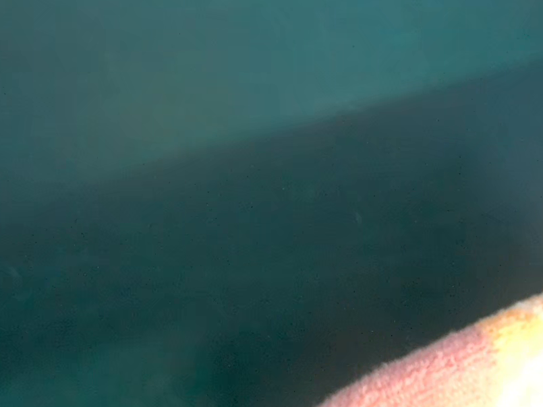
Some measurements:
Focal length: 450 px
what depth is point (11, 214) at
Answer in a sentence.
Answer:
Relative to the camera, point (11, 214) sits at a depth of 6.3 inches.
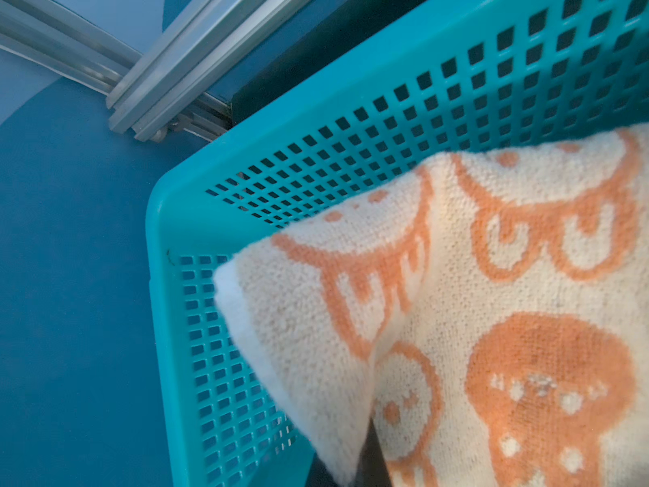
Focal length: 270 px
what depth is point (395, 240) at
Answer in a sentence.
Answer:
Relative to the camera, point (395, 240) sits at a depth of 3.0 inches.
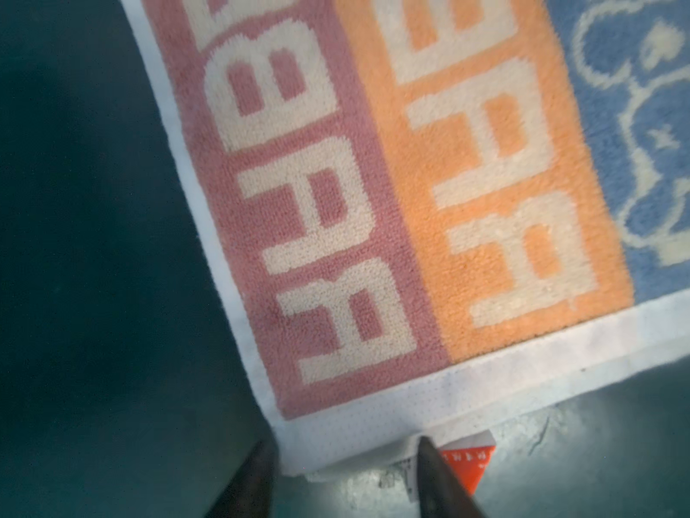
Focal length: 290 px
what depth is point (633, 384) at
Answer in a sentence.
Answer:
Relative to the camera, point (633, 384) sits at a depth of 4.1 inches.
